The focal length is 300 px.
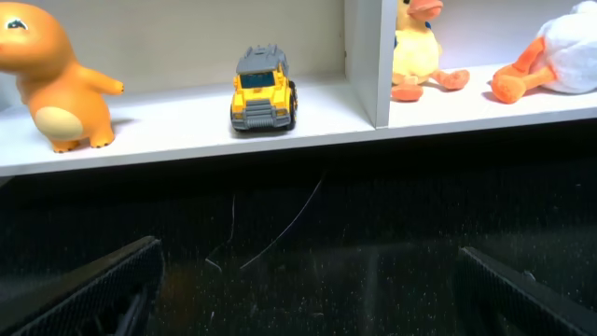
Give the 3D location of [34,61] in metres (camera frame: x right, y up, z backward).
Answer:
(-0.218, 0.091, -0.254)

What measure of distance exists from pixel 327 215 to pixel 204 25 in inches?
11.97

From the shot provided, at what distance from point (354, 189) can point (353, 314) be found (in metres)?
0.157

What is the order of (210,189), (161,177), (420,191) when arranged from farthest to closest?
(161,177)
(210,189)
(420,191)

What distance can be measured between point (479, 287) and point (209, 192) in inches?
13.65

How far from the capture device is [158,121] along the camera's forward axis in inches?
14.21

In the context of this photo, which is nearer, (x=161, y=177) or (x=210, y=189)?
(x=210, y=189)

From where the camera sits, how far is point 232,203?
1.205 feet

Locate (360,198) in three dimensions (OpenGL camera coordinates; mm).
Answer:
(79, -34, -349)

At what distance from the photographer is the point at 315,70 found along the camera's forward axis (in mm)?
450

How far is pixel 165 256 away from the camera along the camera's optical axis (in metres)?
0.307

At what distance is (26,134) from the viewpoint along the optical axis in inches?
14.64

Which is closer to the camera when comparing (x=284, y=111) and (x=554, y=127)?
(x=284, y=111)

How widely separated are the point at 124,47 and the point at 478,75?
0.479 metres

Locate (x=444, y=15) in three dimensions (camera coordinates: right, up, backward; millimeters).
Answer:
(190, 191, -374)

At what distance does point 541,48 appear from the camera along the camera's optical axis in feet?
0.986

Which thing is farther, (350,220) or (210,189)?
(210,189)

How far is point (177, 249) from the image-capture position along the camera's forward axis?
314 millimetres

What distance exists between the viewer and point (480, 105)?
0.309 m

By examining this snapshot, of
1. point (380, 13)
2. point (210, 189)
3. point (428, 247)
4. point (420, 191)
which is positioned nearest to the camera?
point (380, 13)

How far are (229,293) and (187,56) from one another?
336 mm

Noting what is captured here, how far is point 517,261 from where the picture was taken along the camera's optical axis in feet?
0.838

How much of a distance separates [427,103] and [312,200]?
0.546 feet
